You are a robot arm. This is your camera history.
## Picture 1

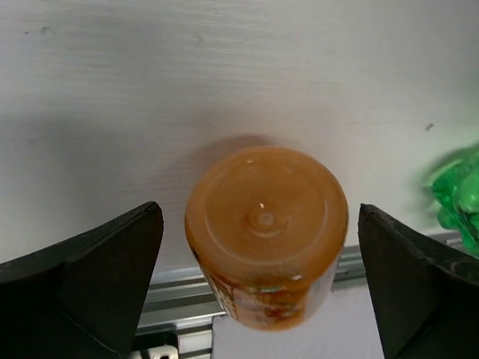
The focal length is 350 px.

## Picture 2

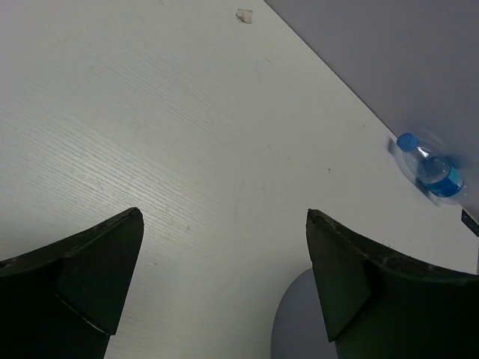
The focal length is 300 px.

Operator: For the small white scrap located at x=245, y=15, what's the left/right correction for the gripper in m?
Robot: 0.019m right, approximately.
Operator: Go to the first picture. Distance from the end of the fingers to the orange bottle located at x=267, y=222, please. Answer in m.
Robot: Roughly 0.014m.
